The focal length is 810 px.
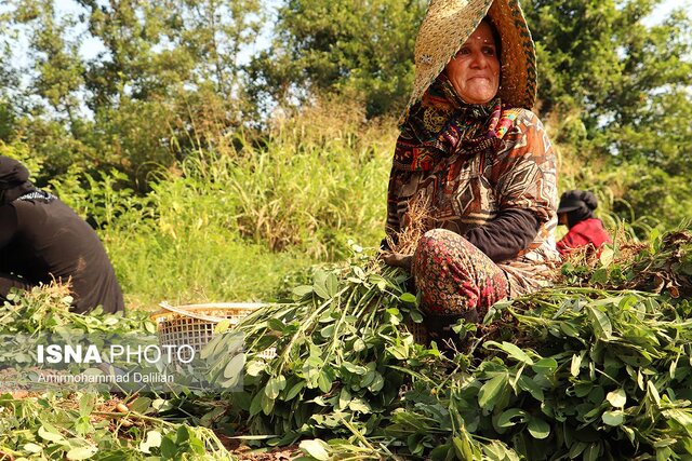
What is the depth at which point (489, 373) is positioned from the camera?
188 cm

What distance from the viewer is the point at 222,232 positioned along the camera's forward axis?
755cm

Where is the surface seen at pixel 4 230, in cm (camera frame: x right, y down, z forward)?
(-164, 0, 391)

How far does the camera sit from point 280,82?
15117 mm

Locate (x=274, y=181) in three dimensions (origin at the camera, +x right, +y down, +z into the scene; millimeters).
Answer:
(-712, -482, 8055)

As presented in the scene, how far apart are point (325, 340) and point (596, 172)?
10253 millimetres

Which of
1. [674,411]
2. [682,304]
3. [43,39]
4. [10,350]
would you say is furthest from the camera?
[43,39]

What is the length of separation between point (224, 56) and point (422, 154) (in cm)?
1323

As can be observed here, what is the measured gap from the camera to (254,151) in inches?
348

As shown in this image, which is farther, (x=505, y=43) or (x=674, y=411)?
(x=505, y=43)

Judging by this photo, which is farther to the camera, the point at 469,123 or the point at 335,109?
the point at 335,109

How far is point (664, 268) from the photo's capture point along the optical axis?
2191 millimetres

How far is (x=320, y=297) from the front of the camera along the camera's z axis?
7.89 feet

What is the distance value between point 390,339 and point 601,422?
59 centimetres

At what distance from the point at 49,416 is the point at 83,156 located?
11619 mm

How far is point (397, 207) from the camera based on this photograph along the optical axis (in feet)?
9.86

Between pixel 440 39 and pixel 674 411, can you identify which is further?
pixel 440 39

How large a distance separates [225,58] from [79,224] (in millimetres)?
11706

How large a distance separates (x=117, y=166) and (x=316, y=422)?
1141 centimetres

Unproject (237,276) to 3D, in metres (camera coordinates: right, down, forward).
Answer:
(-0.87, 0.37, 6.51)

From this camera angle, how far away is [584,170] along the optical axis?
1070 centimetres

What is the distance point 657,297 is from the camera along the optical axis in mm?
2109

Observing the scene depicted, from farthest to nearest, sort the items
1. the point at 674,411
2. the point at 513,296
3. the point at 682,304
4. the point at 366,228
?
the point at 366,228 > the point at 513,296 > the point at 682,304 > the point at 674,411
